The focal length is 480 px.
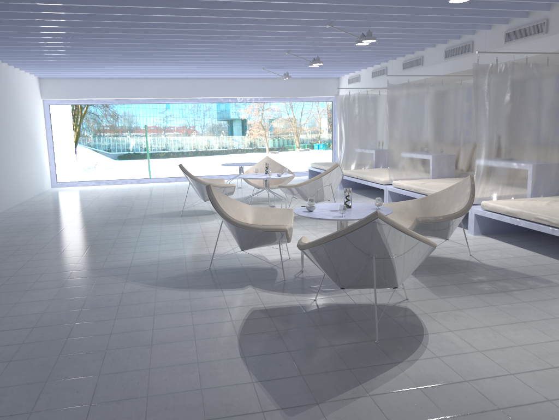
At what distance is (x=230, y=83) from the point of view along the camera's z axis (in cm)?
1165

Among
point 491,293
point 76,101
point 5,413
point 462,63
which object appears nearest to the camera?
point 5,413

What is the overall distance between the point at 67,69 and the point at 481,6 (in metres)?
7.68

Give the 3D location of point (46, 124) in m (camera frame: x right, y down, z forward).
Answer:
(-5.30, -1.95, 11.03)

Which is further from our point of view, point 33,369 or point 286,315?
point 286,315

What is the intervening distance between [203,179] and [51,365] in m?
5.11

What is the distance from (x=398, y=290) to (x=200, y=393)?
6.16ft

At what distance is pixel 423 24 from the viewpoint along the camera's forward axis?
246 inches

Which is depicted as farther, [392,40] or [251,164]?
[251,164]

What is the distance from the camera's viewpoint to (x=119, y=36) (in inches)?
253

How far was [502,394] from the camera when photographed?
2210 mm

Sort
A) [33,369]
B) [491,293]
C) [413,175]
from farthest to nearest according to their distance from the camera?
[413,175]
[491,293]
[33,369]

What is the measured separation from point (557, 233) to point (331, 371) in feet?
9.32

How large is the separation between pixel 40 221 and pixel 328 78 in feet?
25.7

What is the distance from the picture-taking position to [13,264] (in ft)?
15.2

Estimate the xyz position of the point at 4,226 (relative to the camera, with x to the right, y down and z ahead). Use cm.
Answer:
(-374, 23, 659)

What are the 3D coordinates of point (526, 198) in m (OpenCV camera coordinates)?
(2.74, -0.13, 5.36)

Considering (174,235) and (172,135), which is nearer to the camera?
(174,235)

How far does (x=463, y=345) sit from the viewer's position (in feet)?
8.90

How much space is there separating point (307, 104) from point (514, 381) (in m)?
12.3

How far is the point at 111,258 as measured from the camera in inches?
188

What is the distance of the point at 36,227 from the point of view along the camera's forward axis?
649cm

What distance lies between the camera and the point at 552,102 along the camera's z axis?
17.9 feet
